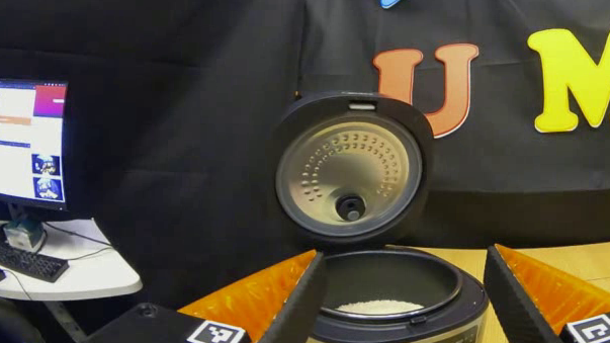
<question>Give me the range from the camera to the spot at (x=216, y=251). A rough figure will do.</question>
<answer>98 centimeters</answer>
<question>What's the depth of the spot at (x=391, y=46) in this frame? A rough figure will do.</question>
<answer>85 centimeters</answer>
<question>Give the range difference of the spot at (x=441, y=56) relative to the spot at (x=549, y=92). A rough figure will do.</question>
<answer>20 centimeters</answer>
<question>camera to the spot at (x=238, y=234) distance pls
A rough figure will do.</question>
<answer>100 centimeters</answer>
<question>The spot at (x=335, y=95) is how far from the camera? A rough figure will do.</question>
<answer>34 centimeters</answer>
